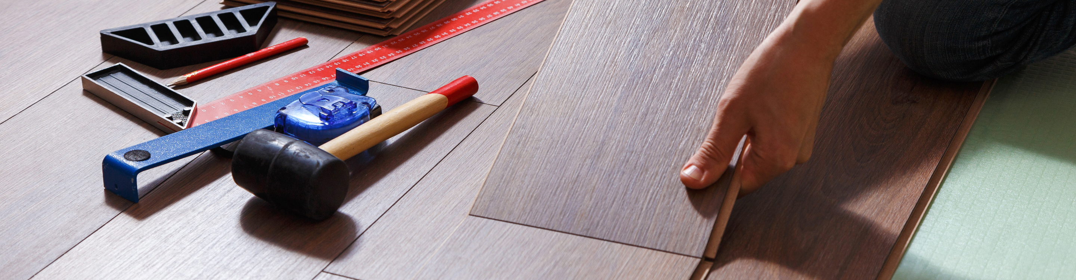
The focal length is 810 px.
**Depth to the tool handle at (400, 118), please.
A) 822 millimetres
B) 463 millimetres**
A

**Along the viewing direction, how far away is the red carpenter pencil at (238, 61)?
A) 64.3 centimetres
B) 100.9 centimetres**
B

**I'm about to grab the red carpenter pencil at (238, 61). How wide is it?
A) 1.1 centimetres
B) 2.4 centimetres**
A

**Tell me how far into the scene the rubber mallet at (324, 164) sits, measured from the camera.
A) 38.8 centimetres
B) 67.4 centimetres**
B

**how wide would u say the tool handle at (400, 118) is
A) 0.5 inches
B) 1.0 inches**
B

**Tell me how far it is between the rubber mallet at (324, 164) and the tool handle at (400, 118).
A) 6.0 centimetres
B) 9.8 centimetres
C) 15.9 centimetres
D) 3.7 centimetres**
C

